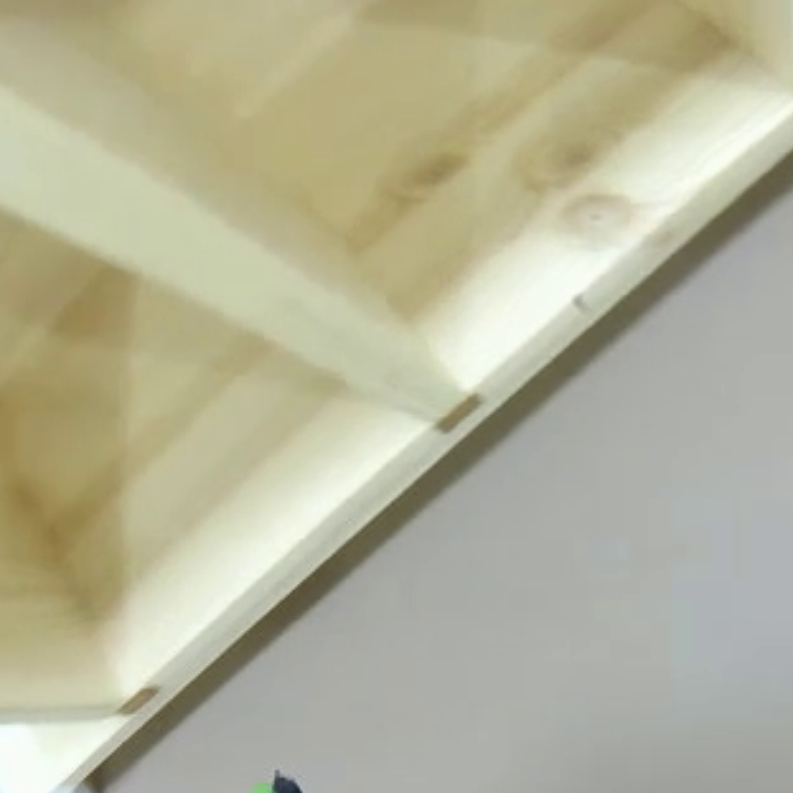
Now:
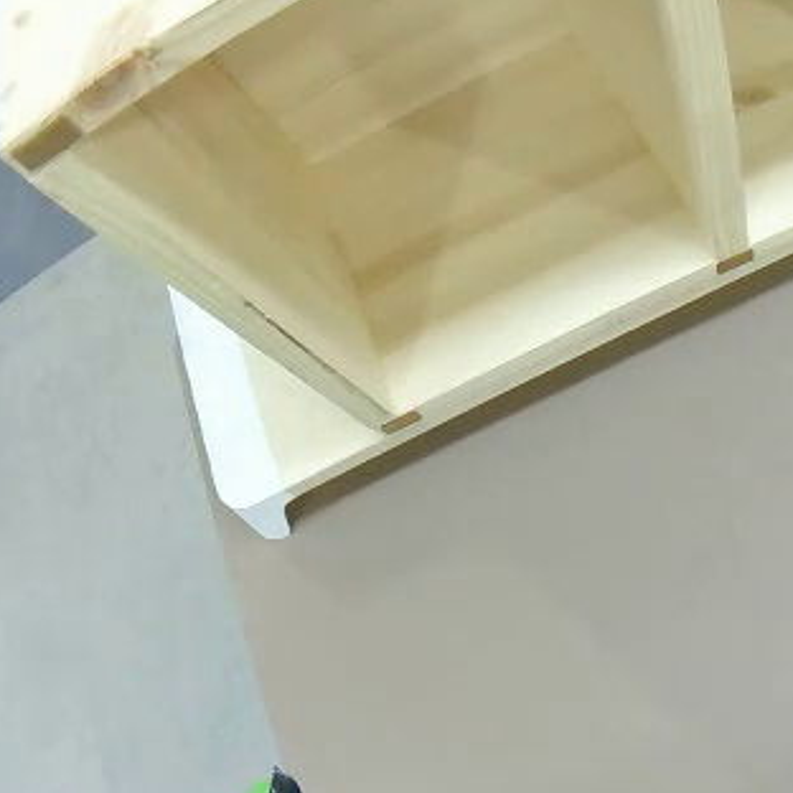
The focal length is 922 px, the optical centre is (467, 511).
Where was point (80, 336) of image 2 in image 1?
out of view
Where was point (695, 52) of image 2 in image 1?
[173, 264]
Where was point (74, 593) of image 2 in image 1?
hidden
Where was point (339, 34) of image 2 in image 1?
out of view
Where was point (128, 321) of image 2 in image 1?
hidden
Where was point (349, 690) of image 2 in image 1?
out of view
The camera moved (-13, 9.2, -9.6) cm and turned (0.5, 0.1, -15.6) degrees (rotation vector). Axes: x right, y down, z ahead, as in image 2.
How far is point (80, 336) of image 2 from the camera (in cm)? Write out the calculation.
In image 1: out of view, so can't triangulate
Depth ≈ 174.7 cm
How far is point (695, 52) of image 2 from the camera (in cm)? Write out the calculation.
In image 1: (173, 264)
Lens distortion: too large to triangulate
Depth ≈ 29.1 cm
